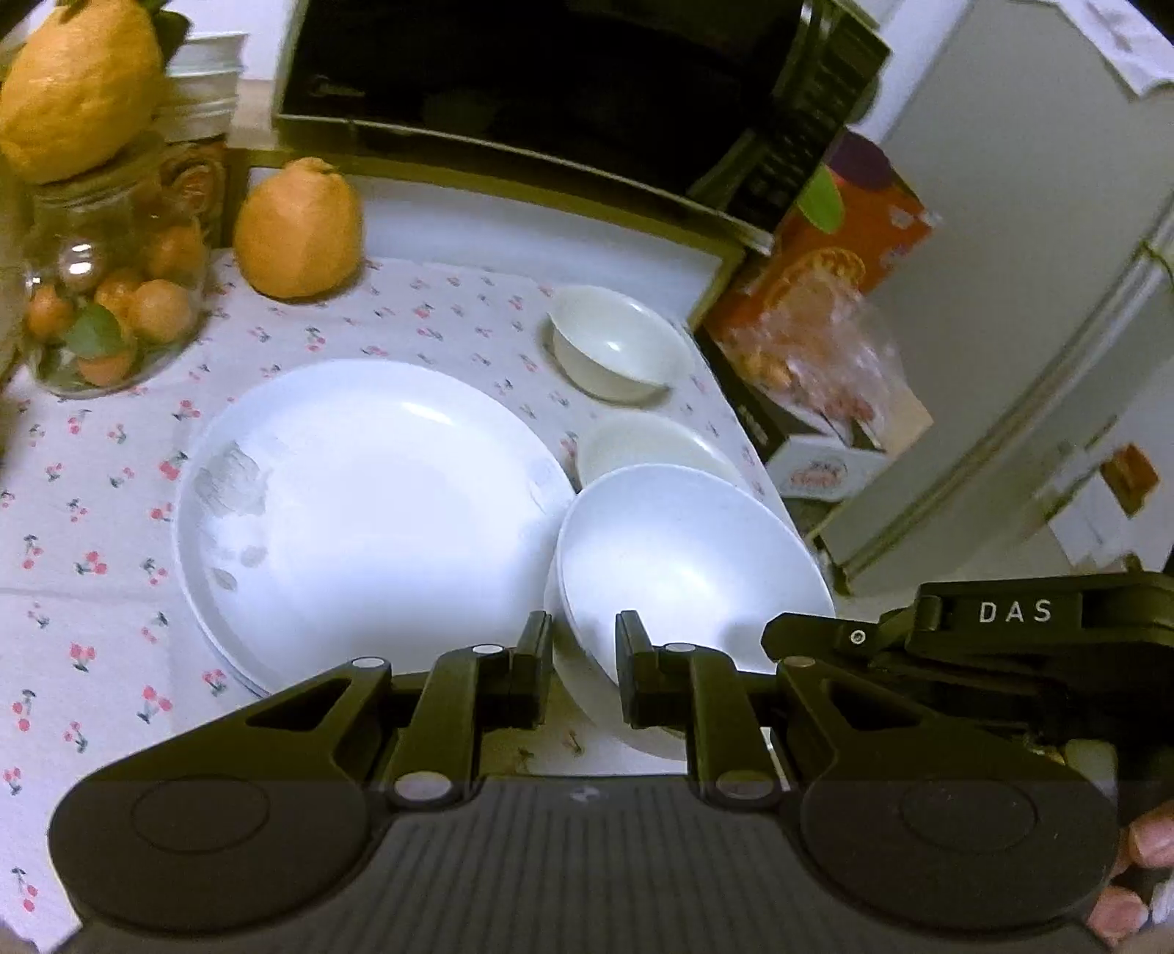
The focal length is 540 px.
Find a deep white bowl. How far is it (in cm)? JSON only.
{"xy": [617, 349], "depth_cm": 38.8}
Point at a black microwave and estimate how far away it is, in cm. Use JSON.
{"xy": [719, 104], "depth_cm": 29.2}
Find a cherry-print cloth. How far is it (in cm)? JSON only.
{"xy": [156, 680], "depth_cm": 14.1}
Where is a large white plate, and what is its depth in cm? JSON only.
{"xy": [365, 508], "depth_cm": 21.9}
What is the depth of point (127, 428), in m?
0.189
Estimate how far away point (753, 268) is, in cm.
58.5
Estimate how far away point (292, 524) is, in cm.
19.4
